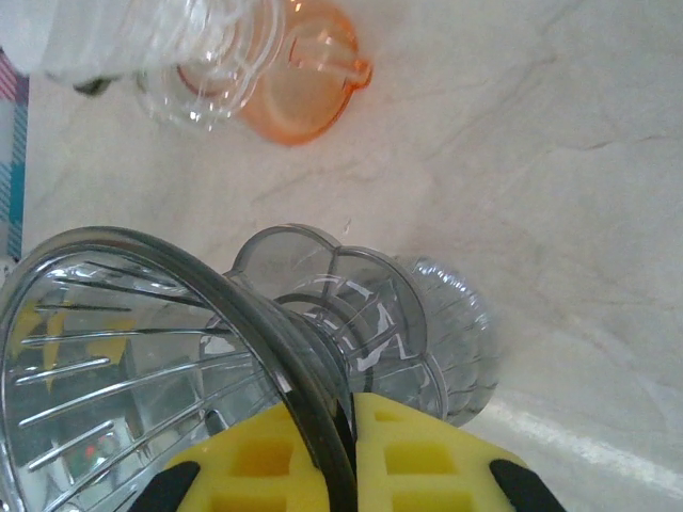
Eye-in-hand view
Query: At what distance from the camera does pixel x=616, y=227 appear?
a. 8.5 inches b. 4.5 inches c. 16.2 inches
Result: a. 8.5 inches
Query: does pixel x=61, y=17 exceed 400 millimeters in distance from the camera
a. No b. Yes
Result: a. No
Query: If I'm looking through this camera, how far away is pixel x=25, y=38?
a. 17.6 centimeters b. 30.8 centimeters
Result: a. 17.6 centimeters
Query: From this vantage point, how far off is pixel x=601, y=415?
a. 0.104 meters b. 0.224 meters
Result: b. 0.224 meters
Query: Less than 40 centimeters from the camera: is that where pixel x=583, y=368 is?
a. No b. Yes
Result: b. Yes
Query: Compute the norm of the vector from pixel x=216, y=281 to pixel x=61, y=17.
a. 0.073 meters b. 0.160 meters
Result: b. 0.160 meters
